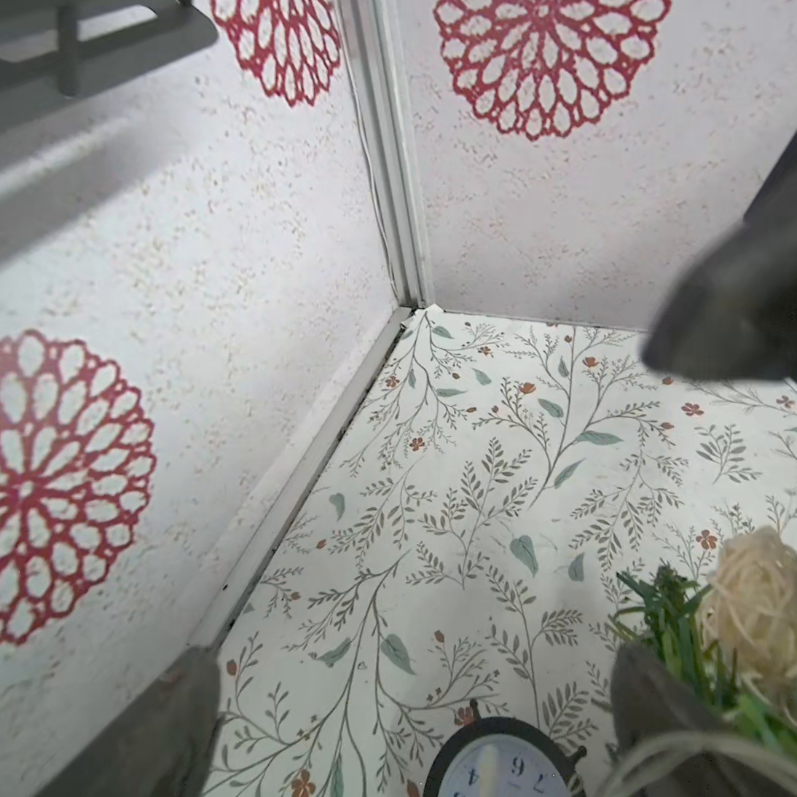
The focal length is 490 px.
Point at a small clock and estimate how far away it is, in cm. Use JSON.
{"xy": [499, 780], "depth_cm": 25.5}
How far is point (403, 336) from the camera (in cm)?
57.6
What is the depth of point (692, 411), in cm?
43.3
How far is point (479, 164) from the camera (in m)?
0.559
